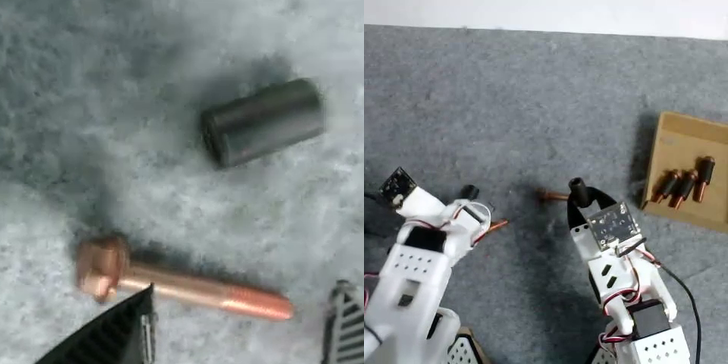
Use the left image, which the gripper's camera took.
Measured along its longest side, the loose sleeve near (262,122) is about 36 millimeters.
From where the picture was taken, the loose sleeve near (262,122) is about 135 millimeters away.
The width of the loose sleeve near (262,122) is 18 millimeters.
